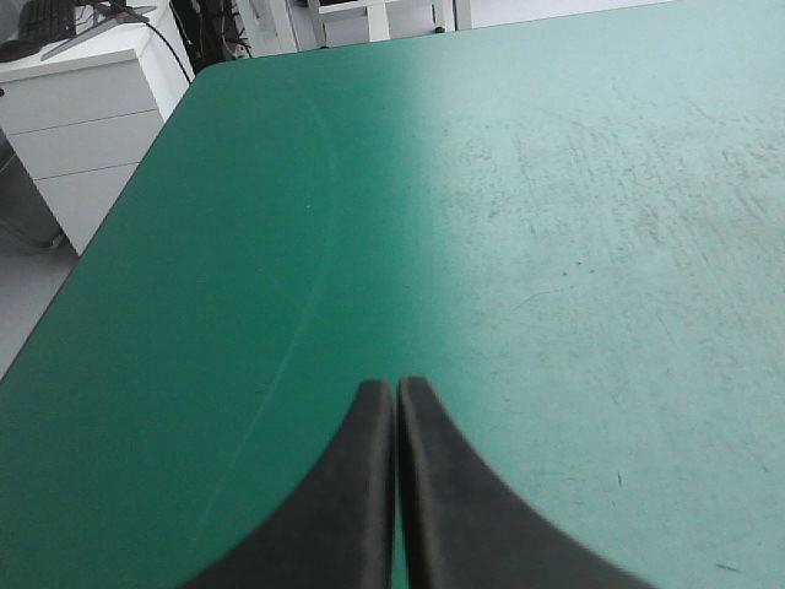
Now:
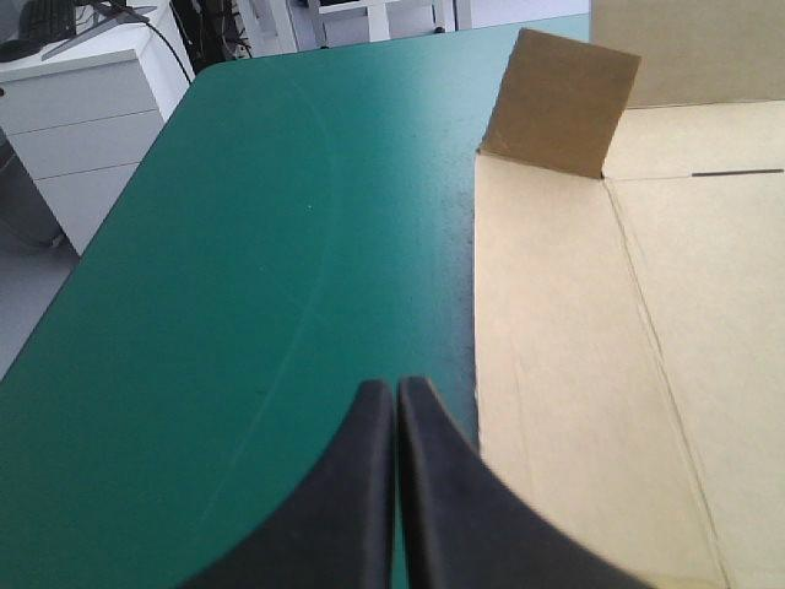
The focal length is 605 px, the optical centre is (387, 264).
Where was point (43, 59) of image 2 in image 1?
[43, 59]
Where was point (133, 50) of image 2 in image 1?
[132, 50]
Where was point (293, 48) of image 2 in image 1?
[293, 48]
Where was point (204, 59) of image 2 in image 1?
[204, 59]
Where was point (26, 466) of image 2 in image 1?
[25, 467]
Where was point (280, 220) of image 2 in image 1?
[279, 220]
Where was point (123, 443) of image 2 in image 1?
[122, 444]
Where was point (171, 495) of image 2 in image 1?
[170, 496]
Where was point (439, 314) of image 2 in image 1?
[439, 314]
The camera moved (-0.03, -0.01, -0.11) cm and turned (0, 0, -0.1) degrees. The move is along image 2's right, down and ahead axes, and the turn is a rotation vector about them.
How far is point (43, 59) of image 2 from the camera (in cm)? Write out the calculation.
Match in image 1: (43, 59)
Lens distortion: small
With the camera's turn undone = (43, 59) rotated by (0, 0, 0.1) degrees = (43, 58)
Disparity in y = 58 − 59 = -1 px, too small to triangulate
Estimated depth ≈ 154.1 cm
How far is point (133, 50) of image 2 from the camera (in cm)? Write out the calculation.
Match in image 1: (132, 50)
Lens distortion: small
With the camera's turn undone = (132, 50) rotated by (0, 0, 0.1) degrees = (132, 50)
Disparity in x = 132 − 133 = -1 px, too small to triangulate
Estimated depth ≈ 152.0 cm
